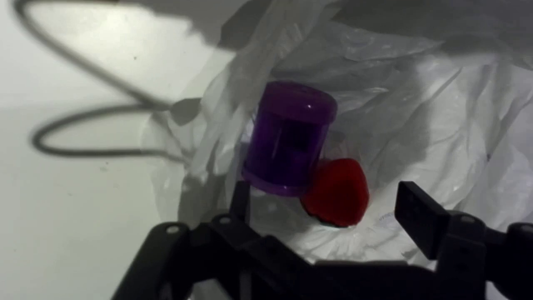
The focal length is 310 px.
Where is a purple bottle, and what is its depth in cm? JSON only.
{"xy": [297, 113], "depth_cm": 15.9}
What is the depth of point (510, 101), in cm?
22.5
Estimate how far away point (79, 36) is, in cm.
16.1
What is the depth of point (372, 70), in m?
0.194
